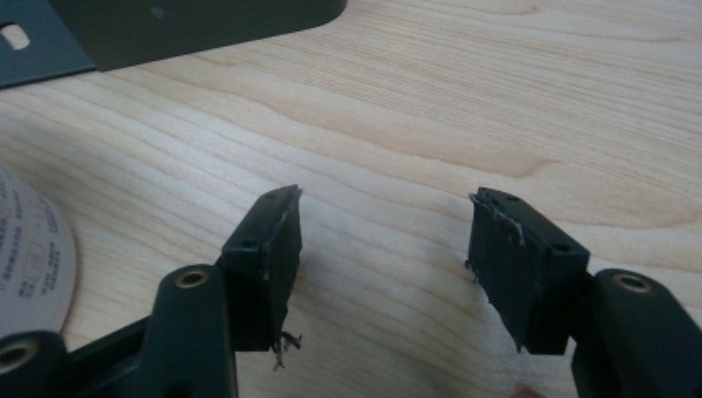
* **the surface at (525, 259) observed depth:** 69 millimetres
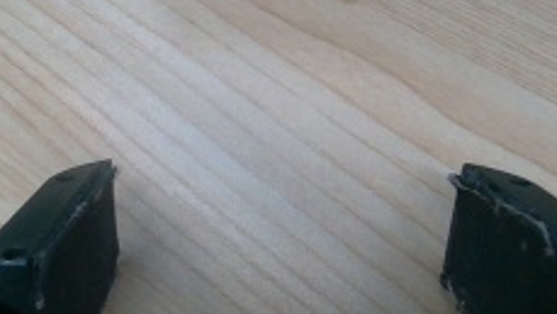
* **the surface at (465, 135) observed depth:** 126 millimetres
